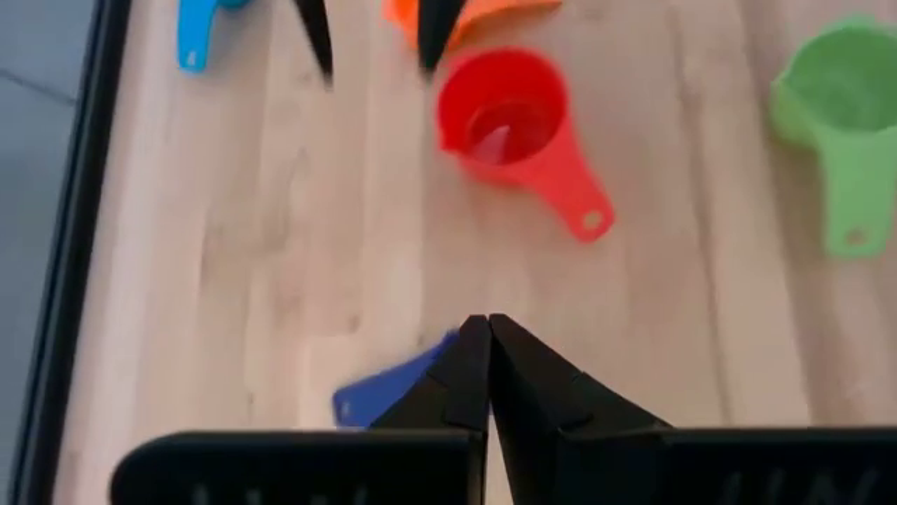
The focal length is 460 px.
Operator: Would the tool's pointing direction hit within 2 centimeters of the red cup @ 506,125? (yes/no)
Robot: no
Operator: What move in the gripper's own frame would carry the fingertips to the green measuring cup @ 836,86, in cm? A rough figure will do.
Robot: 23 centimeters right; 6 centimeters up; 21 centimeters forward.
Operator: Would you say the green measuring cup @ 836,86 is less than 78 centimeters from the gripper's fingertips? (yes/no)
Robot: yes
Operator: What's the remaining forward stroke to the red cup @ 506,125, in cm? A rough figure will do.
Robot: 25 centimeters forward.
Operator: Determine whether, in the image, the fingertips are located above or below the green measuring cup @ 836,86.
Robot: Below.
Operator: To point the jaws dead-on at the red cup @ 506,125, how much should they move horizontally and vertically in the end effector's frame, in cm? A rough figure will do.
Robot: 3 centimeters right; 3 centimeters up.
